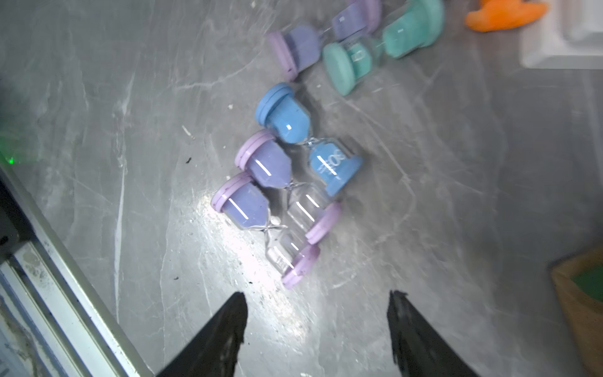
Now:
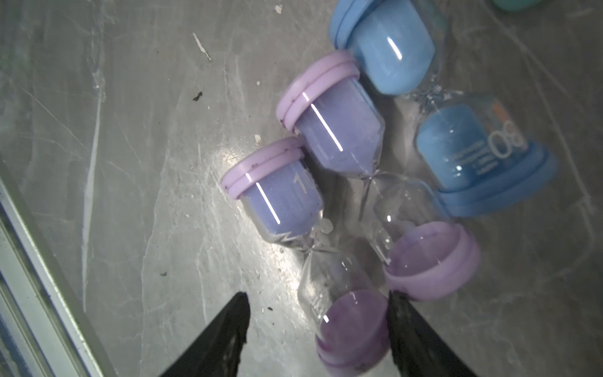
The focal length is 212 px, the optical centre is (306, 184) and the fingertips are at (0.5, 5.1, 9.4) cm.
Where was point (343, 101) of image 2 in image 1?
[268, 151]
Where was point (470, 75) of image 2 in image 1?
[335, 125]
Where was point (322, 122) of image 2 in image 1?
[258, 163]
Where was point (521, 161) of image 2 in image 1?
[343, 165]
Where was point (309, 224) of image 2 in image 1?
[262, 216]
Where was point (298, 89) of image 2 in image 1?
[243, 150]
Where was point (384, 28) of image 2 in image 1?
[284, 113]
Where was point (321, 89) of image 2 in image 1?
[255, 148]
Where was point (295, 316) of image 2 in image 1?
[267, 283]
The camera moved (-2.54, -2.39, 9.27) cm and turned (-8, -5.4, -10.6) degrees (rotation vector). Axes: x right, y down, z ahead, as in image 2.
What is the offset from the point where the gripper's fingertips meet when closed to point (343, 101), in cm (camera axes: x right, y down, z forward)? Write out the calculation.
In image 1: (268, 151)
Lens distortion: small
Corrected for the turn = (268, 151) rotated by (8, 5.4, 10.6) degrees = (297, 116)
Parallax in x = 297 - 343 = -46 px
Pixels from centre = 297 - 306 = -9 px
Depth = (focal length * move right - pixels from centre * move ahead) / parallax = (212 * (-2.54) - (-9) * 9.27) / (-46) = (-538.48 - (-83.43)) / (-46) = -455.05 / (-46) = 9.9 cm
Right of the camera: about 1.7 cm
Down from the camera: about -3.6 cm
Offset = (right, down, depth) - fingertips = (1.7, -3.6, 9.9) - (0.5, 5.1, 9.4) = (1.2, -8.7, 0.5) cm
Is that point where the fingertips would close? no
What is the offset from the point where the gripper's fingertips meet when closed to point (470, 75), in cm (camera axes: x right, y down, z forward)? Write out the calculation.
In image 1: (335, 125)
Lens distortion: small
Corrected for the turn = (335, 125) rotated by (8, 5.4, 10.6) degrees = (372, 99)
Parallax in x = 372 - 470 = -98 px
Pixels from centre = 372 - 306 = 66 px
Depth = (focal length * move right - pixels from centre * move ahead) / parallax = (212 * (-2.54) - 66 * 9.27) / (-98) = (-538.48 - 611.82) / (-98) = -1150.3 / (-98) = 11.7 cm
Right of the camera: about 9.1 cm
Down from the camera: about -5.7 cm
Offset = (right, down, depth) - fingertips = (9.1, -5.7, 11.7) - (0.5, 5.1, 9.4) = (8.6, -10.8, 2.3) cm
Is that point where the fingertips would close? no
